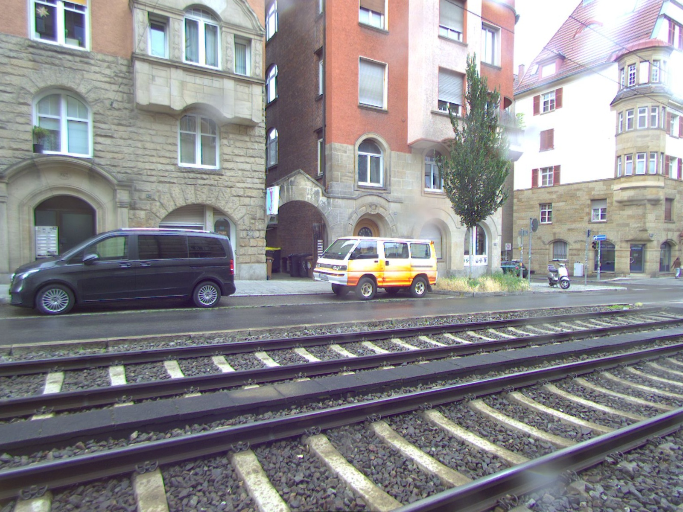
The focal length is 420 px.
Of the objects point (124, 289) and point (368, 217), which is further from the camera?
point (368, 217)

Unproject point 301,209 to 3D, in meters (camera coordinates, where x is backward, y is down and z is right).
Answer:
(-20.14, -2.13, -1.94)

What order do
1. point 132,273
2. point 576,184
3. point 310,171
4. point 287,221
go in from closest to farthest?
1. point 132,273
2. point 310,171
3. point 287,221
4. point 576,184

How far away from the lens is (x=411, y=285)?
1426 centimetres

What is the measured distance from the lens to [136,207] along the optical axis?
14027mm

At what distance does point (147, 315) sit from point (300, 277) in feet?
25.8

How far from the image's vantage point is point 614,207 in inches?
1313

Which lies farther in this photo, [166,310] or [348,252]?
[348,252]

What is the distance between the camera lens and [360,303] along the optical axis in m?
13.0

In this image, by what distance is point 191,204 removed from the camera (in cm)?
1536

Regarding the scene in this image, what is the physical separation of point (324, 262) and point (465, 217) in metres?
7.01

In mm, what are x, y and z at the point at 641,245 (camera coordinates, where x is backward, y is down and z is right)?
(-32829, -745, 23424)

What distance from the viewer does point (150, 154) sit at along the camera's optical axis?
14.2 meters

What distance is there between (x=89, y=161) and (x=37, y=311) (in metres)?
5.74

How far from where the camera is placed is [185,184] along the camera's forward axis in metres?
14.8

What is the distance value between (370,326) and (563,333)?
3738mm

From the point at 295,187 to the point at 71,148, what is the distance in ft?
25.1

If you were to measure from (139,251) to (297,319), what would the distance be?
423 cm

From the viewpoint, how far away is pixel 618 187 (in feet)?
107

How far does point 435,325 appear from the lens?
8563mm

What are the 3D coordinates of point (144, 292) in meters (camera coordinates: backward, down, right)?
(-9.95, 0.82, -4.66)

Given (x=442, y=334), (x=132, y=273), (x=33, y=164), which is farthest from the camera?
(x=33, y=164)

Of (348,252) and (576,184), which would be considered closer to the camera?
(348,252)
